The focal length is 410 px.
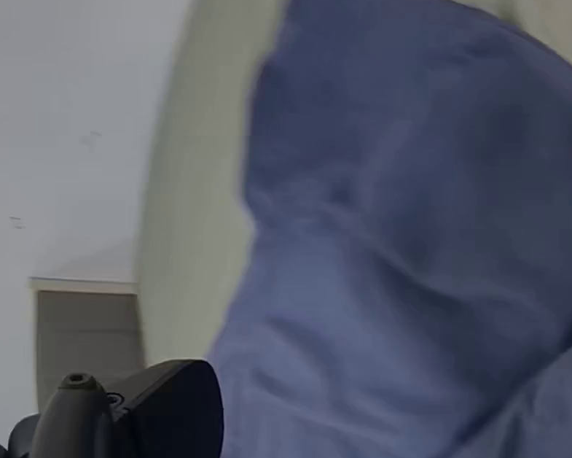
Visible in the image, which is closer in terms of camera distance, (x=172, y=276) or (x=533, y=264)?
(x=533, y=264)

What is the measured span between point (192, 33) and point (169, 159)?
0.233 m

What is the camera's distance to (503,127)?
107 millimetres

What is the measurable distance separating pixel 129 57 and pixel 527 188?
0.953 meters

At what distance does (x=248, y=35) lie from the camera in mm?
406

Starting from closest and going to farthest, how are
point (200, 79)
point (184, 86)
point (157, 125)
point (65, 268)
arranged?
point (200, 79), point (184, 86), point (157, 125), point (65, 268)

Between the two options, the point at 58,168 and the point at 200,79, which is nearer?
the point at 200,79

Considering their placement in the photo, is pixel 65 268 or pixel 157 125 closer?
pixel 157 125

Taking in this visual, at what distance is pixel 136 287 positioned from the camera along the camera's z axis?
4.340 ft

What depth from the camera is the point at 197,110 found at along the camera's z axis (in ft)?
1.914

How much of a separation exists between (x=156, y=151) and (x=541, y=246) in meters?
0.945

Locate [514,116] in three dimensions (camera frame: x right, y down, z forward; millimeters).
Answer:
(66, -33, 104)

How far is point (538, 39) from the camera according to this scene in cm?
11.9

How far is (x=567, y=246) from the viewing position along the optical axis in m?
0.089

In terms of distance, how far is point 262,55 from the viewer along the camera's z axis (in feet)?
1.200

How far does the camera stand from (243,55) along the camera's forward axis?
0.416 m

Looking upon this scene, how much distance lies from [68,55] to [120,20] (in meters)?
0.148

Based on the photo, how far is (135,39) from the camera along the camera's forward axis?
2.741 feet

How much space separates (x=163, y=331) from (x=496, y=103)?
2.665 ft

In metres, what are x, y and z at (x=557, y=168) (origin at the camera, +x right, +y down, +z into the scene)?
(0.071, -0.015, 0.092)

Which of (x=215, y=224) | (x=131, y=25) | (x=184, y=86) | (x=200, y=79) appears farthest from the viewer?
(x=131, y=25)

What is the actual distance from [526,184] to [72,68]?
99.4cm

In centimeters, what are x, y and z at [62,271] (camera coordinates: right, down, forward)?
(-77.4, 15.7, 132.0)
